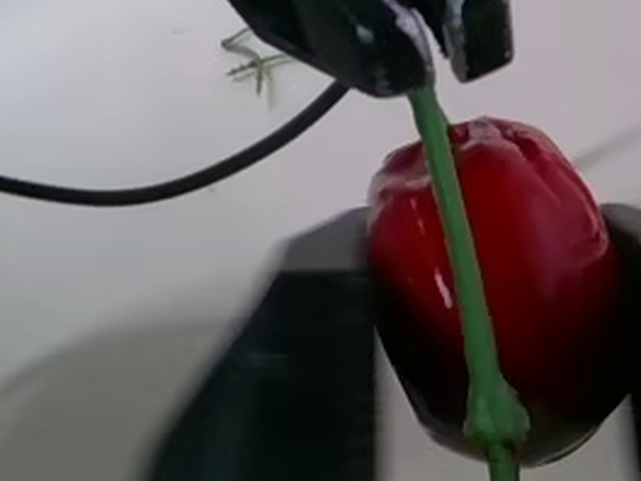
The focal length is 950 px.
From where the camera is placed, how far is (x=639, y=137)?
0.30m

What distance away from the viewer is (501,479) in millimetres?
80

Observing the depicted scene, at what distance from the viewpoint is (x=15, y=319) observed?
0.36m

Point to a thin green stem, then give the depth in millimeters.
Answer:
(450, 222), 75 millimeters

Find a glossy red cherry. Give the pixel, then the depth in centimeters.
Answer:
(542, 268), 7.7 centimeters

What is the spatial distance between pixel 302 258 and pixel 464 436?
21mm

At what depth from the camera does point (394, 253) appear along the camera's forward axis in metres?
0.08

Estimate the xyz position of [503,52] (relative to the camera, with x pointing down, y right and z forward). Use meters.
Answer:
(-0.015, 0.015, 0.075)

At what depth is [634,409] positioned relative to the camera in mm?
86

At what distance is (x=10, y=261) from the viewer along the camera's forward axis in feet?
1.25

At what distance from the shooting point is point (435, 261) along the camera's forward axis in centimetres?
7.8

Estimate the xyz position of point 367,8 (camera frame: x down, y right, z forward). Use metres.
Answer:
(-0.017, 0.003, 0.070)

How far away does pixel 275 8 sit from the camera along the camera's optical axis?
84 millimetres
